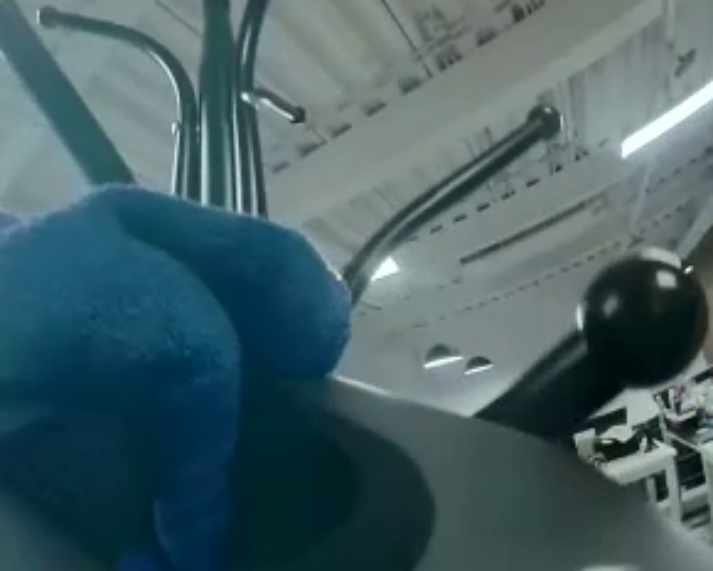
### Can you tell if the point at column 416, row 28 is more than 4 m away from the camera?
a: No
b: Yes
a: No

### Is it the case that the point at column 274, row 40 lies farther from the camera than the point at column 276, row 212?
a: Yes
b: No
b: No

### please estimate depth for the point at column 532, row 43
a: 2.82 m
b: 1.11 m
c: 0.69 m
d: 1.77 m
d: 1.77 m

